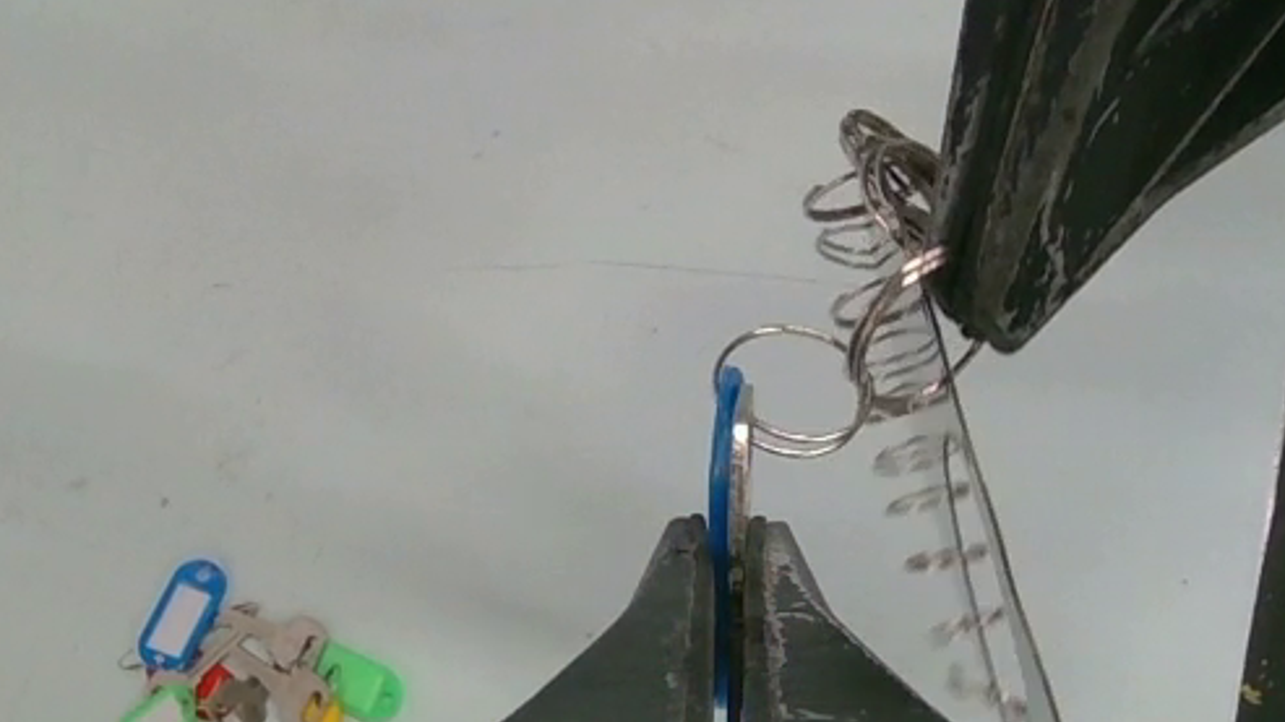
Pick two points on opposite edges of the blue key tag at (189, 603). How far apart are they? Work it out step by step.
Physical size ≈ 4.8 cm
Edge pixels: (154, 669), (211, 564)
Size in the image = √((211 - 154)² + (669 - 564)²) = 119 px
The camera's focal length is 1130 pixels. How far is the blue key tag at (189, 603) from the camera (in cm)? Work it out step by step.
Distance = focal length × physical size / size in the image = 1130 × 4.8 / 119 = 45.6 cm
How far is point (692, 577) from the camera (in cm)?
11.9
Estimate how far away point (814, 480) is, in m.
0.437
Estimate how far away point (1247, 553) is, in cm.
39.4
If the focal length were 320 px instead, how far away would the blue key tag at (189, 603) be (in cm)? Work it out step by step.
Distance = focal length × physical size / size in the image = 320 × 4.8 / 119 = 12.9 cm
